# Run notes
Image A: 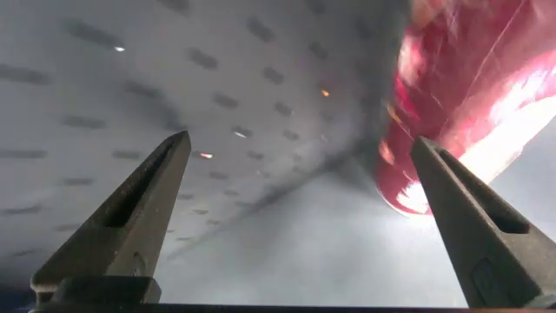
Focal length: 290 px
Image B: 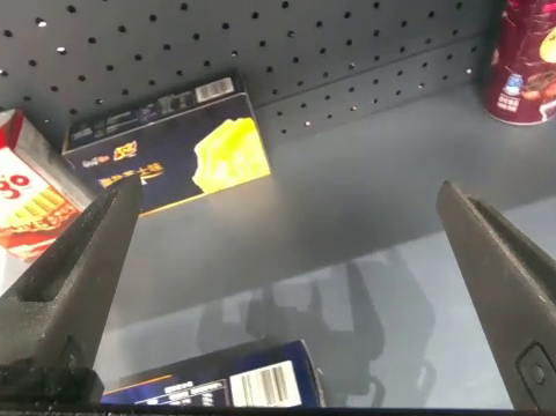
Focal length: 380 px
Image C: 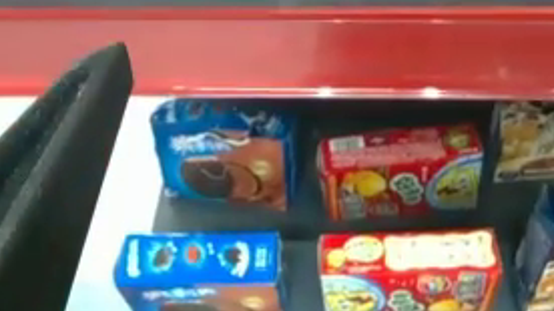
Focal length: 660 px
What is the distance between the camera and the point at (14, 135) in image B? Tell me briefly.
Its depth is about 28.1 cm.
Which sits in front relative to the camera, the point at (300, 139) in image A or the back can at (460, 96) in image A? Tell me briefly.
Should be the back can at (460, 96) in image A.
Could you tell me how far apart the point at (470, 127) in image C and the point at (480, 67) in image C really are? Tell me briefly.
Around 33.1 cm, point to point.
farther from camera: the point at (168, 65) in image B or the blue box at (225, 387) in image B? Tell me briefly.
That's the point at (168, 65) in image B.
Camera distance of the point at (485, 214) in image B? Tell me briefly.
Close to 10.5 cm.
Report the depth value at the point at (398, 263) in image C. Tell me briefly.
About 56.1 cm.
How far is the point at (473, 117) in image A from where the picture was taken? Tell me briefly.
The camera is 10.7 cm from the point at (473, 117) in image A.
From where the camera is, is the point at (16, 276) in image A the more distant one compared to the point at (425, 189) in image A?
yes
